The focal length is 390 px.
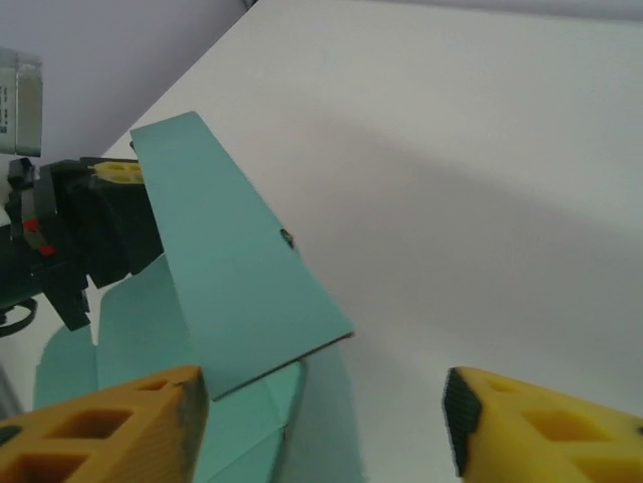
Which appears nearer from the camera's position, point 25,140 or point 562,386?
point 25,140

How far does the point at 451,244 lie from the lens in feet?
1.175

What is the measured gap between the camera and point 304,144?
0.491 m

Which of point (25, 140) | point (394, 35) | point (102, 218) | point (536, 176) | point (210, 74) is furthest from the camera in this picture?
point (210, 74)

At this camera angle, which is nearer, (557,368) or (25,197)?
(25,197)

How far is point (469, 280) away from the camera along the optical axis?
1.101 feet

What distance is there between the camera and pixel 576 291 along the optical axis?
0.303 metres

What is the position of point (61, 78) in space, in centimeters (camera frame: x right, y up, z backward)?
(-40.3, 24.9, -59.7)

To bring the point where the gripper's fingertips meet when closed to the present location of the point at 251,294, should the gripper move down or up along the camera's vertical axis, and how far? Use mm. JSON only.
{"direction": "up", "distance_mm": 19}

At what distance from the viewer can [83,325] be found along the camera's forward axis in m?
0.221

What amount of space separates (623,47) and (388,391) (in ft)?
1.381

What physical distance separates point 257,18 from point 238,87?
187mm

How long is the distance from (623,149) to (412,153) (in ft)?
0.623

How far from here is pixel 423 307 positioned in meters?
0.337

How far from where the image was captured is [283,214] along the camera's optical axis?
444 mm

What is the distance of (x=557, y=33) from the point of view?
443 mm

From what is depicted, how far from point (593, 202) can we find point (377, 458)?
0.906ft

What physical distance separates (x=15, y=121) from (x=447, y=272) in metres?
0.315

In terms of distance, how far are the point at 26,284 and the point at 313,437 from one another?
0.747 ft

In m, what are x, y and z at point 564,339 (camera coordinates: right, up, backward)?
(0.179, -0.073, -0.289)

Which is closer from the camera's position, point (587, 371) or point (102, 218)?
point (102, 218)

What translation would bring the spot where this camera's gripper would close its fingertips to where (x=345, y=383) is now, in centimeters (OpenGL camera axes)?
(1.7, -8.3, -23.3)

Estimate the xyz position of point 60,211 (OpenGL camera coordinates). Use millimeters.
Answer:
(-137, 15, -202)

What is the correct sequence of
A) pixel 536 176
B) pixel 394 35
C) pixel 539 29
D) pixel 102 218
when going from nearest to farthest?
pixel 102 218 → pixel 536 176 → pixel 539 29 → pixel 394 35

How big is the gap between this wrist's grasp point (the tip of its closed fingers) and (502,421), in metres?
0.040

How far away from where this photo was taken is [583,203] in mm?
336

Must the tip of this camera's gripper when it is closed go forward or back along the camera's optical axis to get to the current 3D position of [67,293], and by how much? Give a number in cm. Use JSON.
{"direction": "forward", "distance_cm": 11.6}
